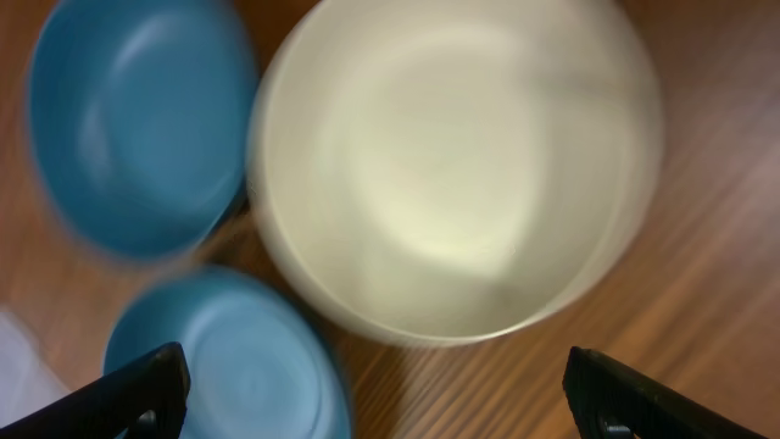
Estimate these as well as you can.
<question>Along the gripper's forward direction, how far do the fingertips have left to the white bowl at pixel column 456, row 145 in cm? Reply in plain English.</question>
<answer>The along-axis distance from the fingertips to the white bowl at pixel column 456, row 145 works out to 17.3 centimetres.</answer>
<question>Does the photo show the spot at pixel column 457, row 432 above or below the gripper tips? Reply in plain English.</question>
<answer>In the photo, the spot at pixel column 457, row 432 is below the gripper tips.</answer>
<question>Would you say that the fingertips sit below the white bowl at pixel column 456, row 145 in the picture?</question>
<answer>Yes.</answer>
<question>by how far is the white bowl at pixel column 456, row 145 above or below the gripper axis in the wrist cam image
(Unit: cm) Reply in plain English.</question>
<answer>In the gripper's frame, the white bowl at pixel column 456, row 145 sits relative to its pointing line, up or down, at 0.9 centimetres up.</answer>
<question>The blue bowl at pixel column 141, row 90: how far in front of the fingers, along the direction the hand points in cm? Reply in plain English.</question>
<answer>Only counting the approach direction, the blue bowl at pixel column 141, row 90 is forward of the fingertip plane by 26.3 centimetres.</answer>
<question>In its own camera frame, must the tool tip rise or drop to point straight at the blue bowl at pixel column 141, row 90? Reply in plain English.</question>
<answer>In the wrist camera image, pointing straight at the blue bowl at pixel column 141, row 90 requires the gripper to move up.</answer>
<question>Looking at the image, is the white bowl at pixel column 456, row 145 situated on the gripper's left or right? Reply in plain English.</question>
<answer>Horizontally, the white bowl at pixel column 456, row 145 is offset from the gripper to the right.</answer>
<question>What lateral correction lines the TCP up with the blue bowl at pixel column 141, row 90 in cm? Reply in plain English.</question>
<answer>Measured left/right from the fingertips, the blue bowl at pixel column 141, row 90 sits 20.3 centimetres left.</answer>
